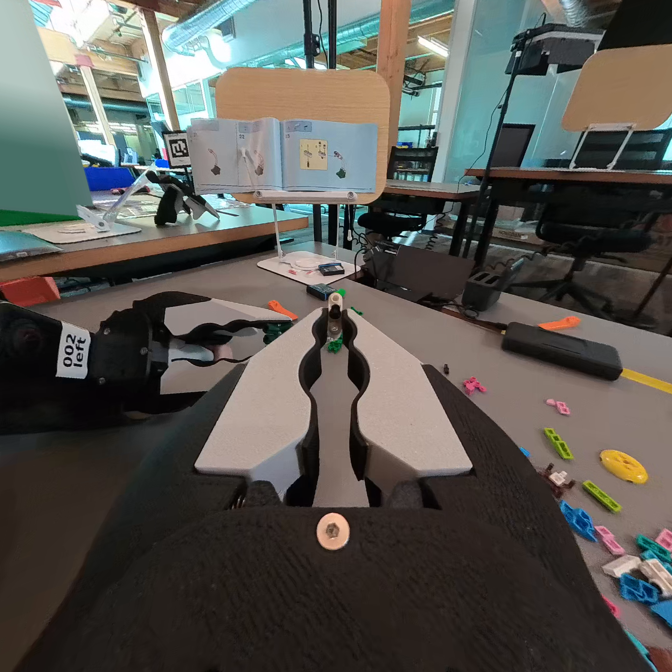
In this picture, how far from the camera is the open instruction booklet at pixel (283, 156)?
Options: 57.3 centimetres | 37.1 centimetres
57.3 centimetres
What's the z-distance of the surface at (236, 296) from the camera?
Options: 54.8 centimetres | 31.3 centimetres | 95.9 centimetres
54.8 centimetres
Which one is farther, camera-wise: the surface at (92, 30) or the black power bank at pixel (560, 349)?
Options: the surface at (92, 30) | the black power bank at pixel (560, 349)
the surface at (92, 30)
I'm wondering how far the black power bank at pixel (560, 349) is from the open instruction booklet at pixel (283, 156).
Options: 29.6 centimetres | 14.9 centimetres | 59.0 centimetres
59.0 centimetres
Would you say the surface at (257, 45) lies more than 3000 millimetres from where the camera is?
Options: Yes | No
Yes
